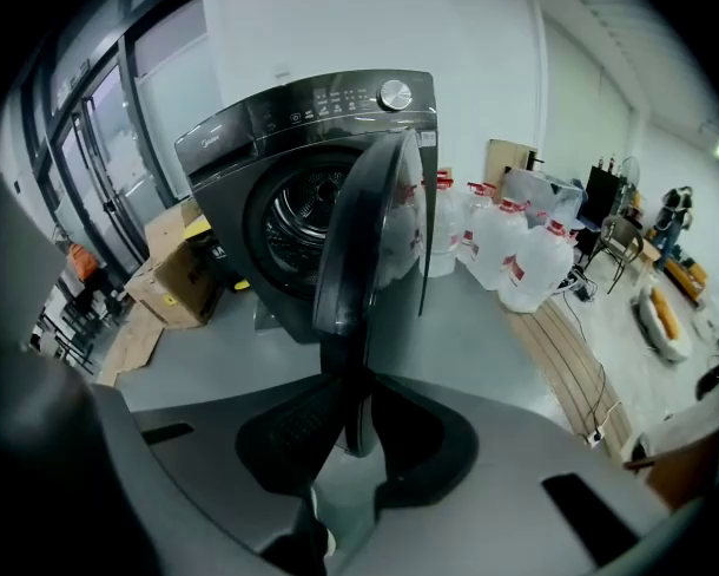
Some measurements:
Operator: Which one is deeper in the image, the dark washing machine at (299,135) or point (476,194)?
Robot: I'd go with point (476,194).
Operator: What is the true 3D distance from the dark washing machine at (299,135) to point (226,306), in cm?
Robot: Best guess: 117.5 centimeters.
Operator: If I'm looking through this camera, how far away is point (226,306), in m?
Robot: That's 1.044 meters.
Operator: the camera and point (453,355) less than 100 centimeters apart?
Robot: Yes
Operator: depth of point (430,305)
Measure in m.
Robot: Roughly 0.831 meters from the viewpoint.
